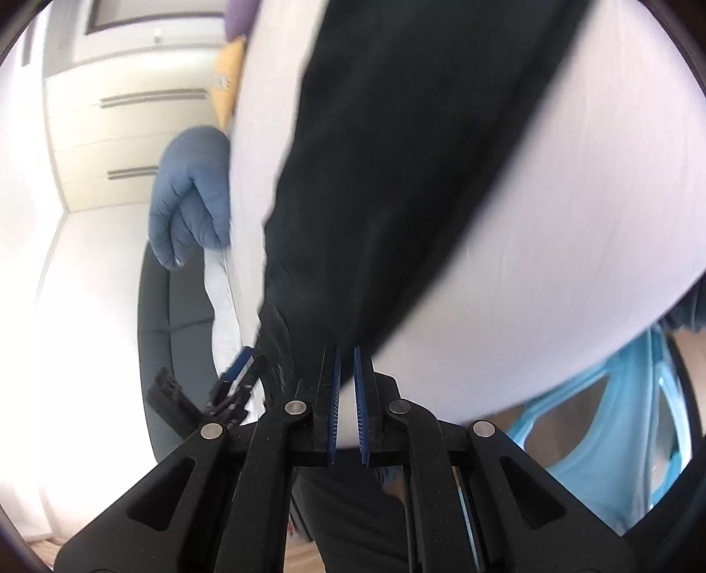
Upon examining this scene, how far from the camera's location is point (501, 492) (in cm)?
4.2

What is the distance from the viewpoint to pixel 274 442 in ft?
0.203

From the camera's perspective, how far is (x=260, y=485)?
0.046 metres

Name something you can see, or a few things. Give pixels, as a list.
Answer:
- blue padded cushion [194, 190]
- white-sheeted bed [574, 221]

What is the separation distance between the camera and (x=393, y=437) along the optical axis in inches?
2.75

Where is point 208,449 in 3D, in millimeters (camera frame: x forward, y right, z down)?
(56, -38, 44)

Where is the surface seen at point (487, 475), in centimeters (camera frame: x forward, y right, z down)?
(4.8, 3.3, 4.6)

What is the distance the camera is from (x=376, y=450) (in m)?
0.065

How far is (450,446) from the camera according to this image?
6.5 centimetres

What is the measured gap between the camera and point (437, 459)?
5.6cm

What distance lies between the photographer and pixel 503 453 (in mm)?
54
